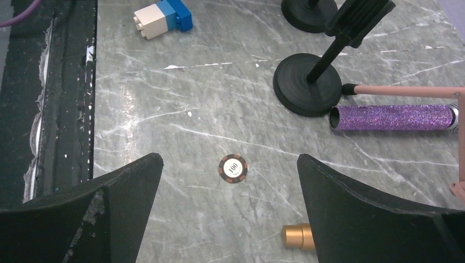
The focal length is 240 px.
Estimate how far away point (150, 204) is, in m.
0.135
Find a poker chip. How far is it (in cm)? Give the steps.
Position in the image: (233, 164)
Edge pixels: (229, 182), (236, 154)
Size in pixels = sqrt((236 - 229)**2 + (182 - 154)**2) = 29 px
Actual size ~ 4.0 cm
Depth = focal length * actual size / size in pixels = 240 * 4.0 / 29 = 33.1 cm
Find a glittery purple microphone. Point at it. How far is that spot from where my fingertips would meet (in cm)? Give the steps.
Where the fingertips would meet: at (227, 160), depth ~ 14.9 cm
Glittery purple microphone: at (399, 117), depth ~ 35.6 cm
Ahead = object depth - fingertip depth = 35.6 - 14.9 = 20.7 cm
Right of the fingertips ~ 25.2 cm
Down from the fingertips ~ -3.8 cm
Total distance = sqrt(ahead**2 + right**2 + down**2) = sqrt(20.7**2 + 25.2**2 + (-3.8)**2) = 32.8 cm
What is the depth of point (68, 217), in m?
0.070
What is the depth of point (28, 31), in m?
0.367
